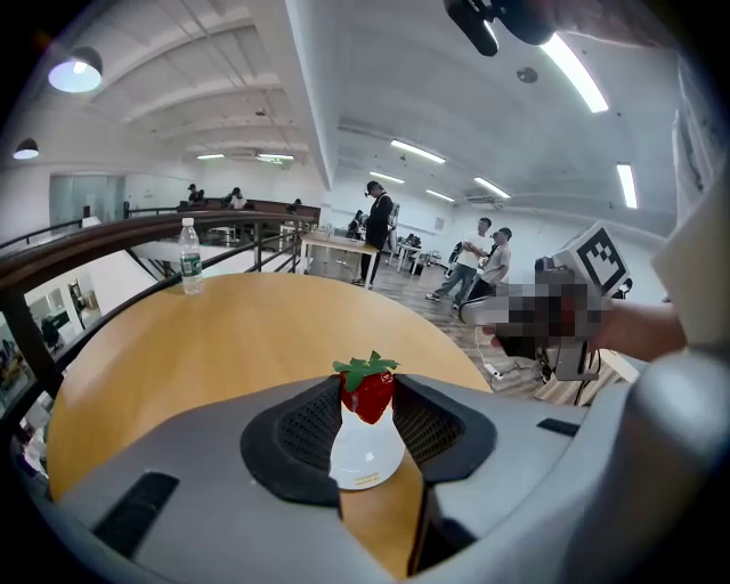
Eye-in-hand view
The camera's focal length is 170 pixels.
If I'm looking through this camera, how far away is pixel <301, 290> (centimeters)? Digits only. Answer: 60.1
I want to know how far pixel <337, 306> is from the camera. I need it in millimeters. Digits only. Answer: 553
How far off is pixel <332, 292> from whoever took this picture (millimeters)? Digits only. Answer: 643
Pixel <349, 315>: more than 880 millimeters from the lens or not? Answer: No.
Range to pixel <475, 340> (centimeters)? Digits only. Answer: 206.4
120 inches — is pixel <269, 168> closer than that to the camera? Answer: No.
